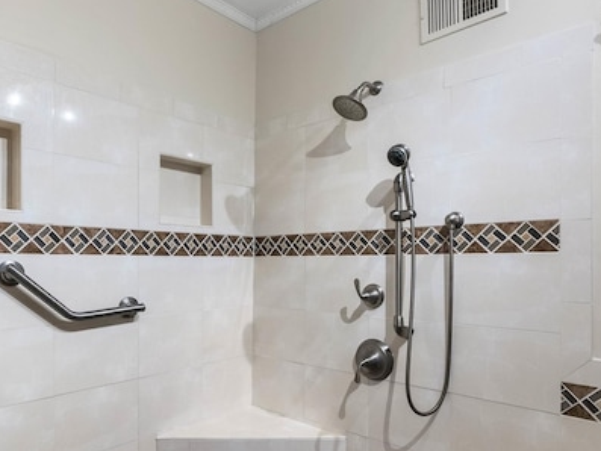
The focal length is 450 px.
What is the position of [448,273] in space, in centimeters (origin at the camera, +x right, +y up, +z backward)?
(52, -18, -166)

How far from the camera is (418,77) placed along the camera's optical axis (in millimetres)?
1798

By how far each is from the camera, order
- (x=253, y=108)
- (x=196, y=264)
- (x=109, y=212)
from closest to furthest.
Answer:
(x=109, y=212) < (x=196, y=264) < (x=253, y=108)

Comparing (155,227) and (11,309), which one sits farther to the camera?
(155,227)

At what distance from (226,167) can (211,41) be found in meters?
0.58

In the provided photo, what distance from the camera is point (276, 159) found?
2187 mm

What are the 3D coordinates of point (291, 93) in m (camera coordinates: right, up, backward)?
(-0.05, 0.62, -2.17)

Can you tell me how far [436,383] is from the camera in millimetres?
1653

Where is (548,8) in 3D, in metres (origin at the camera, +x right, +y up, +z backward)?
(0.77, 0.68, -1.56)

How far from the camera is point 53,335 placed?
1.46 m

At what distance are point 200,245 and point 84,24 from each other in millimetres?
958

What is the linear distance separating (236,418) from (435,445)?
87 centimetres

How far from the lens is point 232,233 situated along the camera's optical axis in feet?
7.02

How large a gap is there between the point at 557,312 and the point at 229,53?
5.75 ft

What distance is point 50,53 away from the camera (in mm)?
1534

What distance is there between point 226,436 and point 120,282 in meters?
0.78

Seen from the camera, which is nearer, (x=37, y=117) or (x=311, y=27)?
(x=37, y=117)

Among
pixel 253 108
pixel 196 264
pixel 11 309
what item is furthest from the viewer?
pixel 253 108

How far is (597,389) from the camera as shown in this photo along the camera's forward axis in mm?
1380

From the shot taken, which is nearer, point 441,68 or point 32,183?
point 32,183

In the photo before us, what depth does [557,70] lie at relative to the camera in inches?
59.6

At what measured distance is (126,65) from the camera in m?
1.77

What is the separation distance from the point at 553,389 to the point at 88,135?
1777 mm
